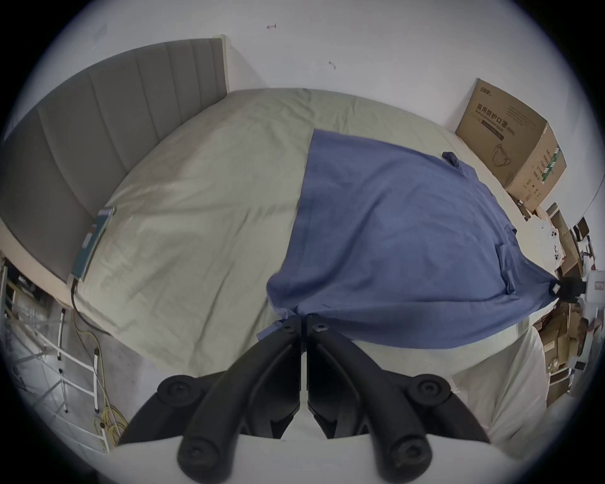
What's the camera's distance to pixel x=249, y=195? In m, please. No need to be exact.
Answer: Roughly 0.26m from the viewpoint.
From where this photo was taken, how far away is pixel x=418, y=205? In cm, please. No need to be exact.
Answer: The camera is 28cm from pixel x=418, y=205.
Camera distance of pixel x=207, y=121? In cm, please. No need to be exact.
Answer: Roughly 45cm from the viewpoint.
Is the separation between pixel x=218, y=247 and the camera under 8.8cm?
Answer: Nope
